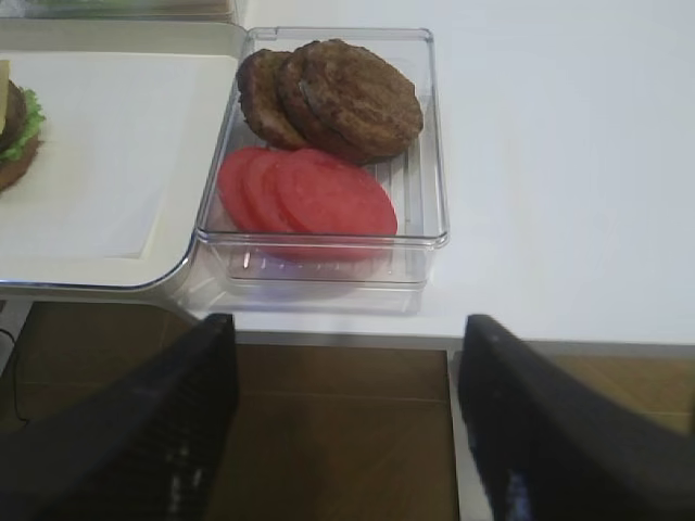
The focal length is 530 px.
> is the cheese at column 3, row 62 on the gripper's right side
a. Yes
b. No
b
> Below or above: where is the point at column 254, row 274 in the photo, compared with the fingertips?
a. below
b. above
b
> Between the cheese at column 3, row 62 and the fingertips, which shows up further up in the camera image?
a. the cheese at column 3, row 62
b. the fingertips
a
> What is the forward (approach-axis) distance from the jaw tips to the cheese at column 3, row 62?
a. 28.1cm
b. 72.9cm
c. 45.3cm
a
